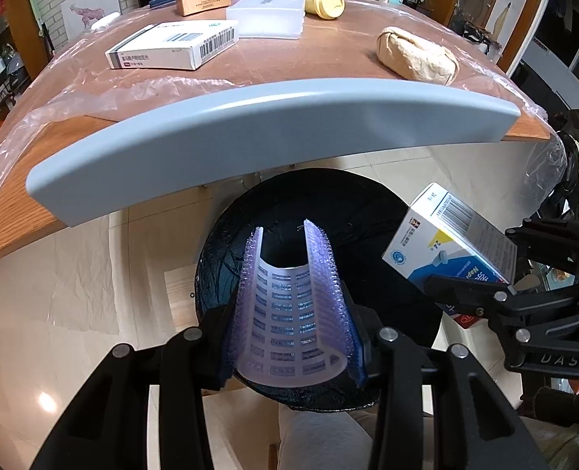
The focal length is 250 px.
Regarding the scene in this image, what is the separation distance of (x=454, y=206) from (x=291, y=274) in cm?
10.7

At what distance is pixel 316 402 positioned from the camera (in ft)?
0.562

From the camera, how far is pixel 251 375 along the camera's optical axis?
0.072 meters

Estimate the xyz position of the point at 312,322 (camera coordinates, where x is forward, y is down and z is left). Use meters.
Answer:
(0.081, 0.030, -0.008)

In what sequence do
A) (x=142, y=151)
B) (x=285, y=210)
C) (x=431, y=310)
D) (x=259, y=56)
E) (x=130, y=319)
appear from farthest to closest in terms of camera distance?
1. (x=130, y=319)
2. (x=285, y=210)
3. (x=431, y=310)
4. (x=259, y=56)
5. (x=142, y=151)

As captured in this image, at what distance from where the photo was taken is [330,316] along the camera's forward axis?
7.8 cm

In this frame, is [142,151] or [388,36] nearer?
[142,151]

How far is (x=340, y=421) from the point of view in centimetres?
31.0

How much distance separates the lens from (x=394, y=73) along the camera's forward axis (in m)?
0.123

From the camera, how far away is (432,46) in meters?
0.108

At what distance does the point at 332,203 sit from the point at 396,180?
95.8 centimetres

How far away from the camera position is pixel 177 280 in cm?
42.4

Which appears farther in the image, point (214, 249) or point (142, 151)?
point (214, 249)

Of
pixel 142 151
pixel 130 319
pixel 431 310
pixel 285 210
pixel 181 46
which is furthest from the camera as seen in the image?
pixel 130 319

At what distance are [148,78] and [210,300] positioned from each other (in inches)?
7.12

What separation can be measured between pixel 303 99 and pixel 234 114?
2.4 centimetres

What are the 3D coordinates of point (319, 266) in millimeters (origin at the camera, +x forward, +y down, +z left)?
(96, 12, -12)

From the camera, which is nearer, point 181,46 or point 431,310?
point 181,46

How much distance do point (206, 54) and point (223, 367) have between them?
0.510ft

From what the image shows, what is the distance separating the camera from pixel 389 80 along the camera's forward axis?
82 mm

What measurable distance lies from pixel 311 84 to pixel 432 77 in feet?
0.314

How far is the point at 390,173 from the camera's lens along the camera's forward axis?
1.104 metres

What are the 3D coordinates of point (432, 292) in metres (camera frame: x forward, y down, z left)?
(0.119, 0.033, -0.081)
